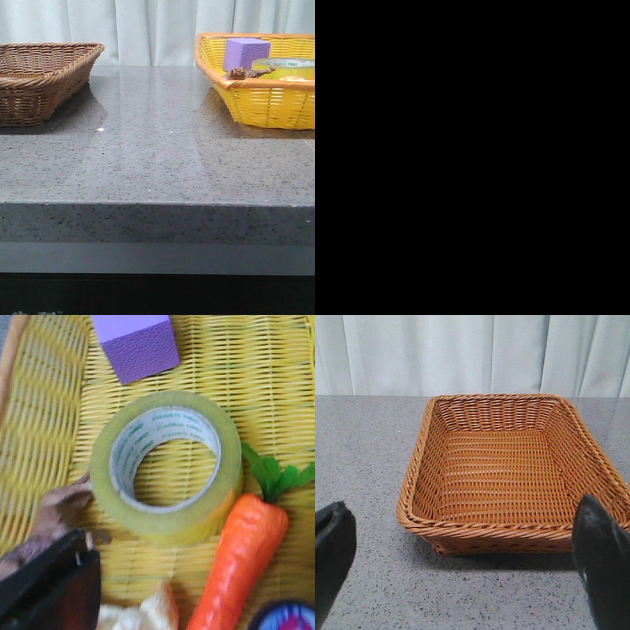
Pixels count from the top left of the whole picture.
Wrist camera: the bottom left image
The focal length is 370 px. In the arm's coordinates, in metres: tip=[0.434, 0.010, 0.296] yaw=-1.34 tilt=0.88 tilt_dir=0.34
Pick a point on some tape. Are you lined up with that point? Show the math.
Tape: at (165, 464)
Going straight down, the gripper lands at: (241, 609)
Error right in the picture ≈ -0.060 m
Error up in the picture ≈ 0.121 m
Picture right, in the arm's axes = (cos(yaw), sin(yaw)) = (cos(-1.34), sin(-1.34)) = (0.229, -0.973)
Picture up, in the arm's axes = (-sin(yaw), cos(yaw)) = (0.973, 0.229)
Move = error right · picture right + error up · picture up = -0.060 · (0.229, -0.973) + 0.121 · (0.973, 0.229) = (0.104, 0.086) m
Goal = tip + move = (0.434, 0.010) + (0.104, 0.086) = (0.538, 0.096) m
Length of the move = √(0.104² + 0.086²) = 0.135 m
Lined up (within 0.02 m)? 0.135 ≥ 0.02, so no
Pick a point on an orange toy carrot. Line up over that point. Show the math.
Orange toy carrot: at (239, 559)
Going straight down, the gripper lands at: (241, 609)
Error right in the picture ≈ 0.001 m
Error up in the picture ≈ 0.029 m
Picture right, in the arm's axes = (cos(yaw), sin(yaw)) = (cos(-1.34), sin(-1.34)) = (0.229, -0.973)
Picture up, in the arm's axes = (-sin(yaw), cos(yaw)) = (0.973, 0.229)
Move = error right · picture right + error up · picture up = 0.001 · (0.229, -0.973) + 0.029 · (0.973, 0.229) = (0.028, 0.006) m
Goal = tip + move = (0.434, 0.010) + (0.028, 0.006) = (0.462, 0.016) m
Length of the move = √(0.028² + 0.006²) = 0.029 m
Lined up to begin with (within 0.02 m)? 0.029 ≥ 0.02, so no
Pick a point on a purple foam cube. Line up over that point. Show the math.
Purple foam cube: at (133, 330)
Going straight down, the gripper lands at: (241, 609)
Error right in the picture ≈ -0.071 m
Error up in the picture ≈ 0.204 m
Picture right, in the arm's axes = (cos(yaw), sin(yaw)) = (cos(-1.34), sin(-1.34)) = (0.229, -0.973)
Picture up, in the arm's axes = (-sin(yaw), cos(yaw)) = (0.973, 0.229)
Move = error right · picture right + error up · picture up = -0.071 · (0.229, -0.973) + 0.204 · (0.973, 0.229) = (0.182, 0.116) m
Goal = tip + move = (0.434, 0.010) + (0.182, 0.116) = (0.616, 0.126) m
Length of the move = √(0.182² + 0.116²) = 0.216 m
Lined up to begin with (within 0.02 m)? 0.216 ≥ 0.02, so no
